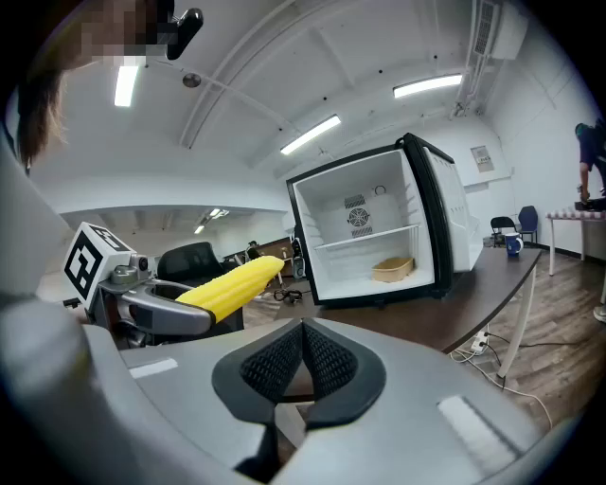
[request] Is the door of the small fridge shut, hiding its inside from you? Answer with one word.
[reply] No
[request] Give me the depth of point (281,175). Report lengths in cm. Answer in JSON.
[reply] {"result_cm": 416.2}
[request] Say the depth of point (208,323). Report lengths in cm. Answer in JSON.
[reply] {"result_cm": 11.4}
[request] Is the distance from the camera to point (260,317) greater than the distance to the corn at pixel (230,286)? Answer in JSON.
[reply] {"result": true}
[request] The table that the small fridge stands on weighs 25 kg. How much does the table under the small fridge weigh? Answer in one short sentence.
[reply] The table weighs 25 kg.
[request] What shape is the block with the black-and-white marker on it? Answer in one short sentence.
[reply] It is a cube.
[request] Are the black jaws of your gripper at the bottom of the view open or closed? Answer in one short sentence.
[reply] The tips of the jaws are together, so the gripper looks closed.
